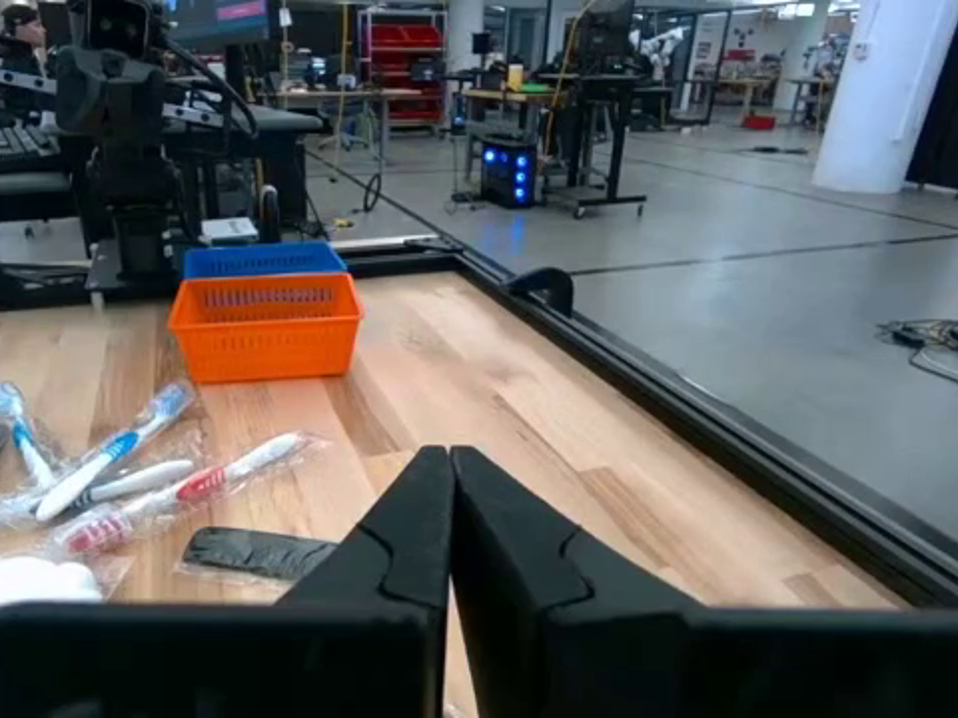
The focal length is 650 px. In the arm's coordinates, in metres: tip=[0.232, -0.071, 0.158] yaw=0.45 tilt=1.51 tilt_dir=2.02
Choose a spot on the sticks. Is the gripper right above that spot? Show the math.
Sticks: pixel (104, 463)
Spot straight below the gripper: below the picture
Gap right in the picture ≈ -0.187 m
Gap up in the picture ≈ 0.252 m
Picture right, in the arm's axes = (cos(yaw), sin(yaw)) = (cos(0.45), sin(0.45)) = (0.900, 0.435)
Picture up, in the arm's axes = (-sin(yaw), cos(yaw)) = (-0.435, 0.900)
Move = gap right × picture right + gap up × picture up = -0.187 × (0.900, 0.435) + 0.252 × (-0.435, 0.900) = (-0.278, 0.145) m
Goal = tip + move = (0.232, -0.071) + (-0.278, 0.145) = (-0.046, 0.074) m
Length of the move = √((-0.278)² + 0.145²) = 0.314 m
Lined up (within 0.02 m)? 0.314 ≥ 0.02, so no
